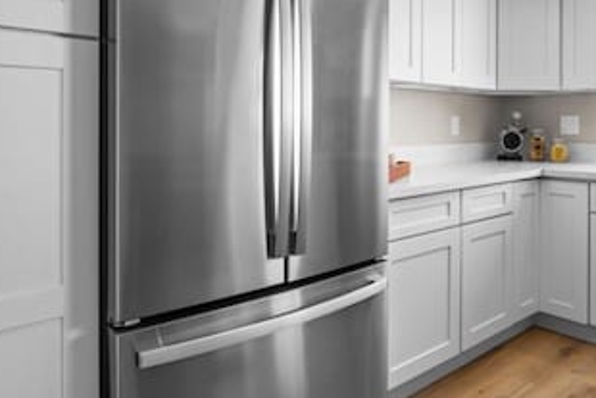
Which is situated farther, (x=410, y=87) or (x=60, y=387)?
(x=410, y=87)

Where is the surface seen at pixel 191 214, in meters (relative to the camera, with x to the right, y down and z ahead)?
(-0.26, 0.03, 1.52)

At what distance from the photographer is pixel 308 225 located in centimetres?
174

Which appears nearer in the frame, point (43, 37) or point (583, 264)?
point (43, 37)

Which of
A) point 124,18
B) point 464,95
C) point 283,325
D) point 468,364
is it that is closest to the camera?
point 124,18

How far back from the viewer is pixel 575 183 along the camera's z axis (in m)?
2.75

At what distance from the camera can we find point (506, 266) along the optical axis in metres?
2.77

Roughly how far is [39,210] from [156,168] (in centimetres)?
27

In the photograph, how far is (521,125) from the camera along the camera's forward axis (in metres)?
3.63

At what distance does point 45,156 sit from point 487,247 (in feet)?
6.48

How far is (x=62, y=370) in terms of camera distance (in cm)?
152

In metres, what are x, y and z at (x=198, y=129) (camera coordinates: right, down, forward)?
(-0.25, -0.19, 1.50)

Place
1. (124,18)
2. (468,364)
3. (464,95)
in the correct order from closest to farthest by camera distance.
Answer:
(124,18)
(468,364)
(464,95)

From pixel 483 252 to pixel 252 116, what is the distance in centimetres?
156

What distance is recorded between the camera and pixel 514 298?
2845 millimetres

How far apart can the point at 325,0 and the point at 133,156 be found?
0.75 meters

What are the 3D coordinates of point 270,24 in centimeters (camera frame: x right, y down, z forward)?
(-8, -51, 156)

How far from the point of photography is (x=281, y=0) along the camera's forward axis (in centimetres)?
155

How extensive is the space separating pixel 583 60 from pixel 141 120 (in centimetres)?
271

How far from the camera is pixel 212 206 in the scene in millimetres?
1549

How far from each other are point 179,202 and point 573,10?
9.08 ft

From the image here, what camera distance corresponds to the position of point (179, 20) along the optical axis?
1.44m

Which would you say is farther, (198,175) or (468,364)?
(468,364)
